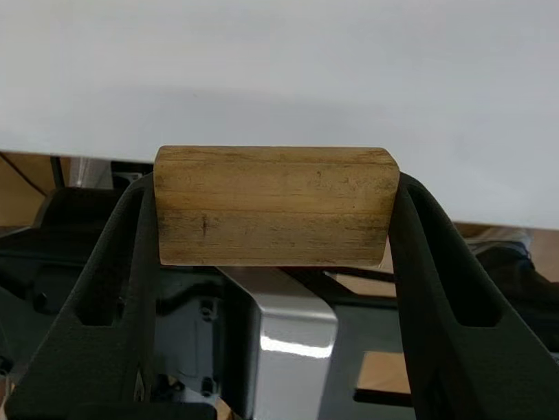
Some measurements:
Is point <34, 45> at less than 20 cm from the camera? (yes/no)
no

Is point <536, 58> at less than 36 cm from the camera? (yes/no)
yes

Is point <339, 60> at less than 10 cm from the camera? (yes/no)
no

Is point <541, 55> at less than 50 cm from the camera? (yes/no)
yes

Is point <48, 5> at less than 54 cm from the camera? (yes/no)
yes

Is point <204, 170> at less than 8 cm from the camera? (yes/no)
no

